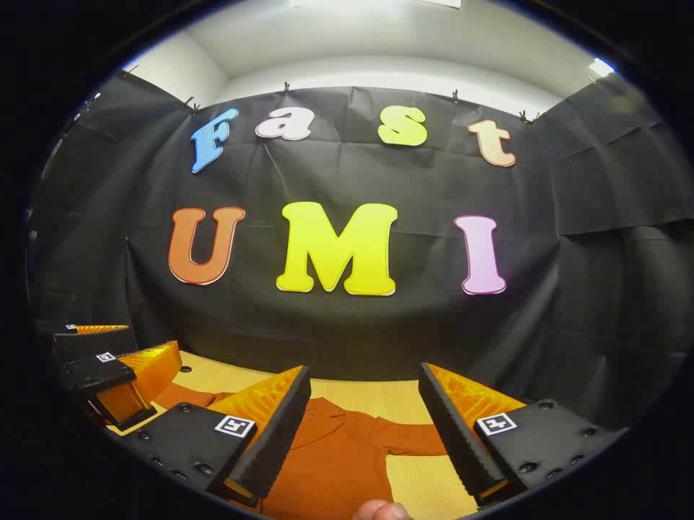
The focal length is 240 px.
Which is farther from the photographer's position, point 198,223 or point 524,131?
point 524,131

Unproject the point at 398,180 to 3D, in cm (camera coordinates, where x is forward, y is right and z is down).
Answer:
(72.4, 16.9, -30.5)

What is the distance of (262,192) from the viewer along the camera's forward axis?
709mm

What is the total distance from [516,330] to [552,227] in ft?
1.706

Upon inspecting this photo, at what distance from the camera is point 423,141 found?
752 mm

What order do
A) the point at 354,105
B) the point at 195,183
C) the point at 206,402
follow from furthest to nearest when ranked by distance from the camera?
the point at 354,105 → the point at 195,183 → the point at 206,402

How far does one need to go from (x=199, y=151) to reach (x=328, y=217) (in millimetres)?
620

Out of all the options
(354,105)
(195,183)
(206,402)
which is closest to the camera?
(206,402)

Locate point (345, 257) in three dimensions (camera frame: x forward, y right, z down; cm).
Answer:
(67.9, -0.5, -0.8)

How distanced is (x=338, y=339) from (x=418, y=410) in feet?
1.130

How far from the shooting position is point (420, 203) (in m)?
0.713

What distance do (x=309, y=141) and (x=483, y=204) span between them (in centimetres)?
68.0

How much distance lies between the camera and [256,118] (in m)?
0.725

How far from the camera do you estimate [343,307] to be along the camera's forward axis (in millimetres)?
661

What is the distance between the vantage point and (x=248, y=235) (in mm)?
698

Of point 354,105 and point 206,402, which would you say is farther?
point 354,105

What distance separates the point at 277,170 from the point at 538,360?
129.8cm

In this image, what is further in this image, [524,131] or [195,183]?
[524,131]

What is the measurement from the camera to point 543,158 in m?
0.728

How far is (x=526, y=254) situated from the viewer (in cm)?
67.9

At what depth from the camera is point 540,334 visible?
2.104 feet

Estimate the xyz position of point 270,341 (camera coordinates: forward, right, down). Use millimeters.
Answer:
(670, -249, 290)

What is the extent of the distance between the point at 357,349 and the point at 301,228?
0.454 meters
